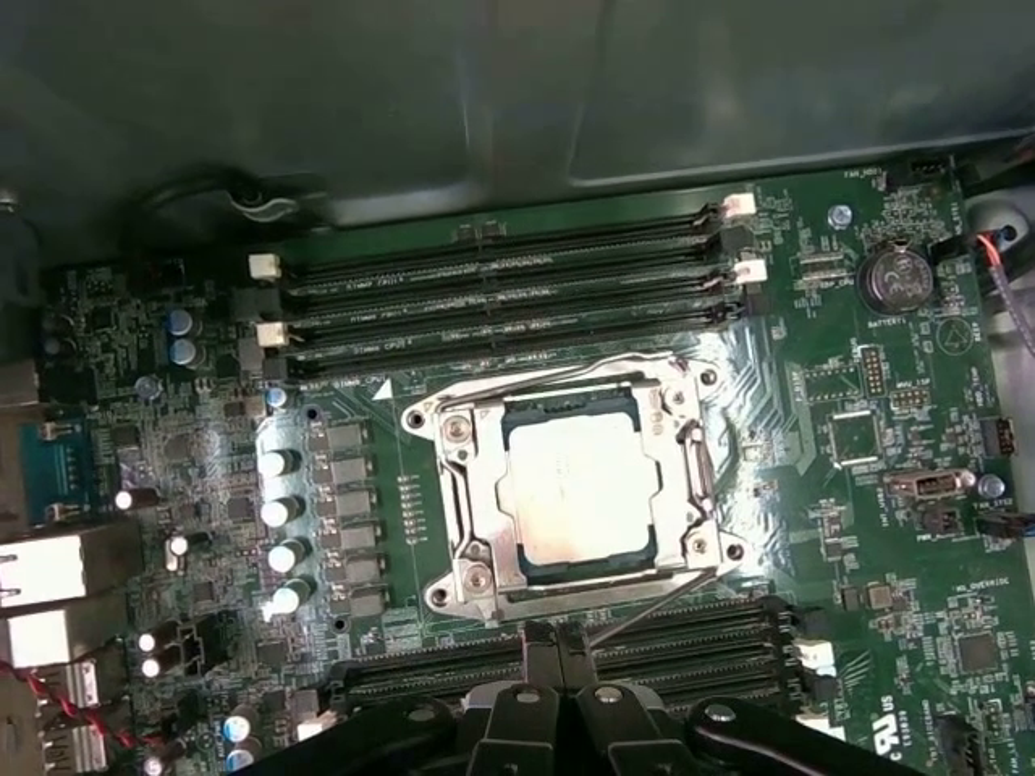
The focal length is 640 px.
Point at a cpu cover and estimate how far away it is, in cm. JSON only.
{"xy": [468, 518], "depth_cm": 19.6}
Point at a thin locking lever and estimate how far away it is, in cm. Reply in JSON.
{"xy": [657, 605], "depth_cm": 20.0}
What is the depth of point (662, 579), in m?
0.199
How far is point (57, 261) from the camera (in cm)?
19.9
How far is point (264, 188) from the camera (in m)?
0.178
